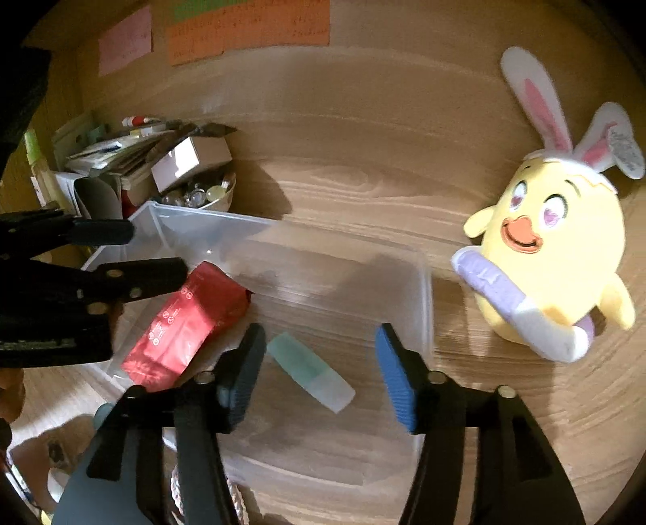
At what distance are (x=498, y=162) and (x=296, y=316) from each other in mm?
266

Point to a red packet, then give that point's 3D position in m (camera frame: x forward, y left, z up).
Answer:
(187, 326), at (0.175, 0.104, -0.047)

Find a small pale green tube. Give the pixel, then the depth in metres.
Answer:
[310, 371], 0.163 metres

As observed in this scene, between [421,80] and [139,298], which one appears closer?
[139,298]

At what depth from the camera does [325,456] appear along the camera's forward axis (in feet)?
0.43

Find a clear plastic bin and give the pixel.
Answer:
[423,290]

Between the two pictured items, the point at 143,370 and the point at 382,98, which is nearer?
the point at 143,370

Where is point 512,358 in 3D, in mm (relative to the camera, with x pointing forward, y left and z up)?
(176, -188, -88)

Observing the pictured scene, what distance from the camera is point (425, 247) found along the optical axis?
28.3cm

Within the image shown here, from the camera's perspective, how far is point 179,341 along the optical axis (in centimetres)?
16.9

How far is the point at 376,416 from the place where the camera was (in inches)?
6.01

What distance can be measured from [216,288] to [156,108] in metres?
0.28

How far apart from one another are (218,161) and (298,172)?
9.6cm

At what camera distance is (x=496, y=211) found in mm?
191

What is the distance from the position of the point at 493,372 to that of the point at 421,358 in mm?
156

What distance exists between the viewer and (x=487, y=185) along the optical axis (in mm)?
225

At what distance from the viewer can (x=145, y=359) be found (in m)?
0.16

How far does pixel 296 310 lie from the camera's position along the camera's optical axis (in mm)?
217

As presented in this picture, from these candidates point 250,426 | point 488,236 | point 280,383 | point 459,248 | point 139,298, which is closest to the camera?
point 139,298

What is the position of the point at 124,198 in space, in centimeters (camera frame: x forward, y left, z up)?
(22.4, 23.2, 8.4)
